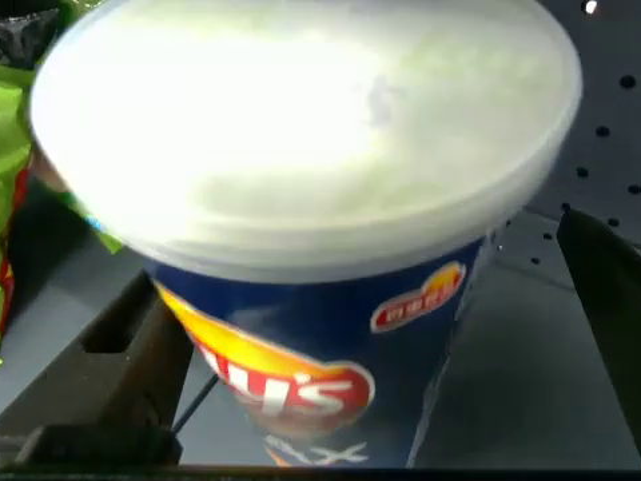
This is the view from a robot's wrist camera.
Prompt: Under 10cm from the camera, the point at column 198, row 384?
Response: No

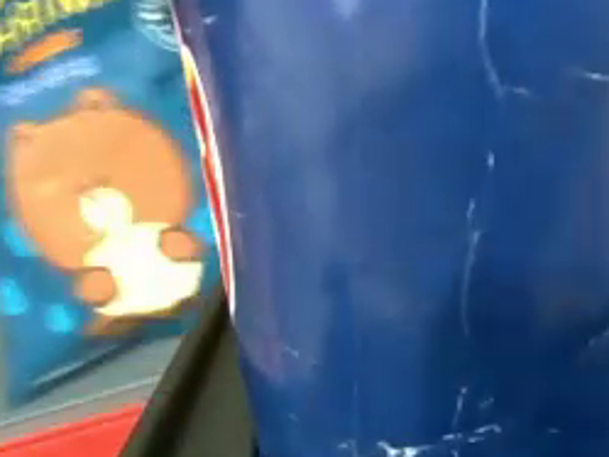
Prompt: Under 20cm from the camera, the point at column 64, row 182?
Response: No

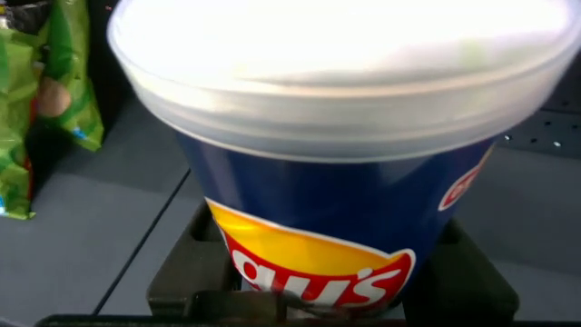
Prompt: Under 10cm from the camera, the point at column 141, row 199?
Response: No

